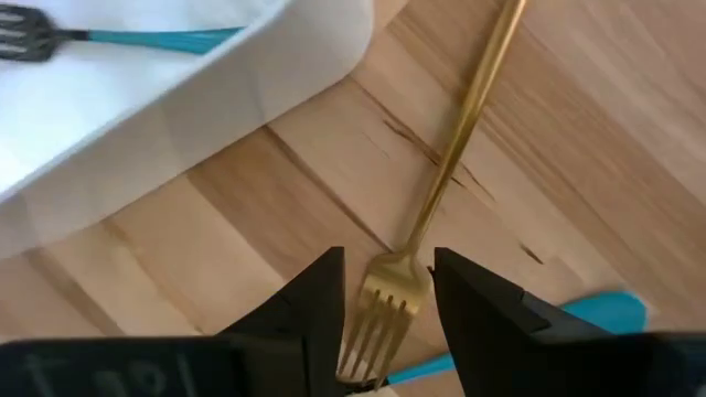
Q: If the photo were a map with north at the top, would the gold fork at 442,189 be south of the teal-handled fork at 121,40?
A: yes
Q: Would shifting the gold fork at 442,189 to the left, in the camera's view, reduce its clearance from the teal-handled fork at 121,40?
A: yes
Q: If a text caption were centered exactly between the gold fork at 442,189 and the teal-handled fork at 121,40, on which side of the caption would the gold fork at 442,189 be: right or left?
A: right
